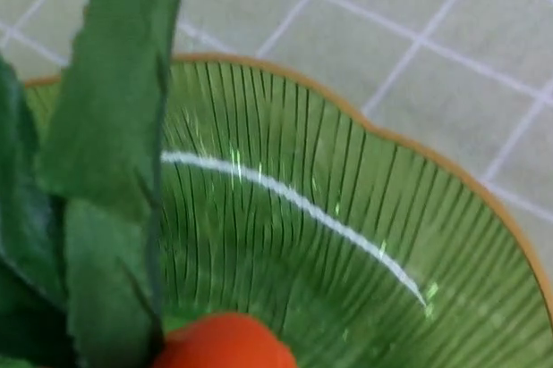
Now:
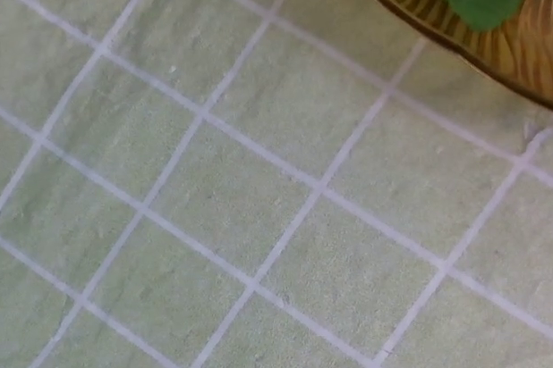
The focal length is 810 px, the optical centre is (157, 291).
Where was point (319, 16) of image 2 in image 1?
out of view
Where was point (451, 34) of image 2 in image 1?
out of view
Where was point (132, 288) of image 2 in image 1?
out of view
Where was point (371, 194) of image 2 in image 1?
out of view
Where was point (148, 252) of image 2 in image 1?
out of view
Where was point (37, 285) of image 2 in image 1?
out of view
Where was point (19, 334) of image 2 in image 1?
out of view
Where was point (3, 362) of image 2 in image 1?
out of view
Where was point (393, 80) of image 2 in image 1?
out of view
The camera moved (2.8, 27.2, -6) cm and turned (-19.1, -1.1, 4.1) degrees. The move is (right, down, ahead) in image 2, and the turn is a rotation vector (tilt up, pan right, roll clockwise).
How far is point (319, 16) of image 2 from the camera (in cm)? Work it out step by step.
Match in image 1: out of view, so can't triangulate
Depth by eye: about 28.2 cm
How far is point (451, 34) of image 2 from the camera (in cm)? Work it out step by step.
Match in image 1: out of view, so can't triangulate
Depth by eye: about 24.1 cm
